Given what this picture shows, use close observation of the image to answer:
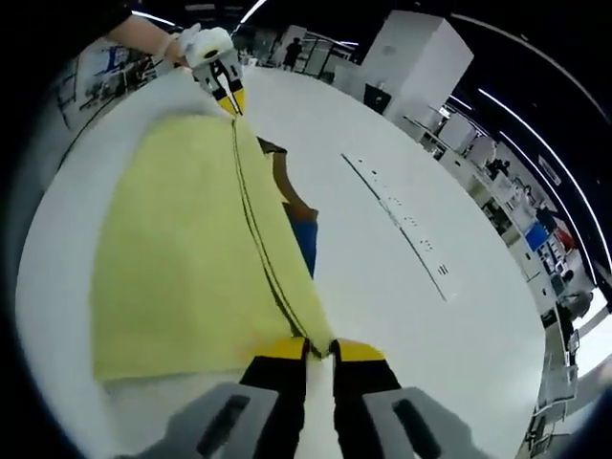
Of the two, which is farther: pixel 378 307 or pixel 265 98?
pixel 265 98

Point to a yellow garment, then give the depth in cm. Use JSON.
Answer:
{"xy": [172, 277], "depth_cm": 10.8}

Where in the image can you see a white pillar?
(421, 57)

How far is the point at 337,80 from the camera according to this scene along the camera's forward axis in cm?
251.1

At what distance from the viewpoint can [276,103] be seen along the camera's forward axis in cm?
42.8

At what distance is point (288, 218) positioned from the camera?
181mm

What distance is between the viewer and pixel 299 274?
0.453 feet

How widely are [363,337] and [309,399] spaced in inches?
2.61

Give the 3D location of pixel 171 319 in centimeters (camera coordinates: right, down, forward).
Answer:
(-9.2, 4.9, 9.6)

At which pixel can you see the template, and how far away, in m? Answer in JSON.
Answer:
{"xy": [304, 239], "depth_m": 0.175}

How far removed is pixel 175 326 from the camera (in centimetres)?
9.4

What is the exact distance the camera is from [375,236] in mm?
227

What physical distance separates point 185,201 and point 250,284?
99 millimetres

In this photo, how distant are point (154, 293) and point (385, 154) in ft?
1.668

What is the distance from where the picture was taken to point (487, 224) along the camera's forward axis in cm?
52.7

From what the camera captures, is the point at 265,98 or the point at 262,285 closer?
the point at 262,285

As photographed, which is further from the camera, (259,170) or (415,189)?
(415,189)

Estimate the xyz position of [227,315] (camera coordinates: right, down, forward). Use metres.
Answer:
(-0.054, 0.044, 0.106)

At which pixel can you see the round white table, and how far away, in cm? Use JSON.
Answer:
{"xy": [402, 315], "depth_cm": 17.2}

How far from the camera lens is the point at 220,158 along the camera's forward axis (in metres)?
0.199

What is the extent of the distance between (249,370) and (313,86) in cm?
119.7
